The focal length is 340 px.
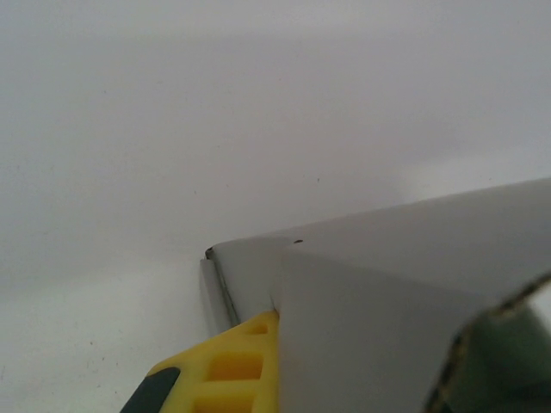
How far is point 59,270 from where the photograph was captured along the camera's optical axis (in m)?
0.167

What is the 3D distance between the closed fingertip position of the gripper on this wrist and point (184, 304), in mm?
101

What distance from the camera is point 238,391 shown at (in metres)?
0.058

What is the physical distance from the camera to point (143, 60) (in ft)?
0.699

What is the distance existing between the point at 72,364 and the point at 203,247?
83 millimetres

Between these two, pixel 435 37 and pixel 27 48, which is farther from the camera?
pixel 435 37

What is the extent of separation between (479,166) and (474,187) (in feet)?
0.073

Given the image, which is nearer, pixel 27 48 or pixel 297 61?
pixel 27 48

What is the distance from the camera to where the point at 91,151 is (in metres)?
0.188

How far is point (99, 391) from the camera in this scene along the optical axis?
158 millimetres

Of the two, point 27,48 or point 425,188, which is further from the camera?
point 425,188

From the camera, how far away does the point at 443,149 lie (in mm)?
266

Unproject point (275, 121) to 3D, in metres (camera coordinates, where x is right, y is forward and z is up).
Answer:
(0.001, 0.228, 0.057)

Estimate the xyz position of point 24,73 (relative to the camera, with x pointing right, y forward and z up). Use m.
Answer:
(-0.141, 0.190, 0.075)

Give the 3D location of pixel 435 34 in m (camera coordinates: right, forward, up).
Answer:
(0.147, 0.303, 0.156)

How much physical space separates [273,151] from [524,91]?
26.8 cm

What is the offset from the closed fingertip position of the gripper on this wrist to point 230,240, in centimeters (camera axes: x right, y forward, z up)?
(-2.7, 10.3, 1.5)

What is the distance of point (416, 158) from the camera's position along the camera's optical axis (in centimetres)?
25.5

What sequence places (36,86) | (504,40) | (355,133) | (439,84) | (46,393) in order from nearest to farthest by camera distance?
(46,393) → (36,86) → (355,133) → (439,84) → (504,40)

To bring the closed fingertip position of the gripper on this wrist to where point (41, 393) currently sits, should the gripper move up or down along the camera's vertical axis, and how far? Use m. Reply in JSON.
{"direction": "down", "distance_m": 0.050}

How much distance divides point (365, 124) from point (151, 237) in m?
0.169

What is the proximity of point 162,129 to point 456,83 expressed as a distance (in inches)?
9.93

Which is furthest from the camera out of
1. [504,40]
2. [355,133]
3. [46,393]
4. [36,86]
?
[504,40]

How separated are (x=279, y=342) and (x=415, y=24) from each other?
323 mm

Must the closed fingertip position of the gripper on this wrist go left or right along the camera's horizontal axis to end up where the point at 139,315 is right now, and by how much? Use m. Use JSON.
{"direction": "left", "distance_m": 0.071}

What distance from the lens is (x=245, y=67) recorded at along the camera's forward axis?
23.4 centimetres

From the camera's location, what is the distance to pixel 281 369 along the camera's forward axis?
63mm
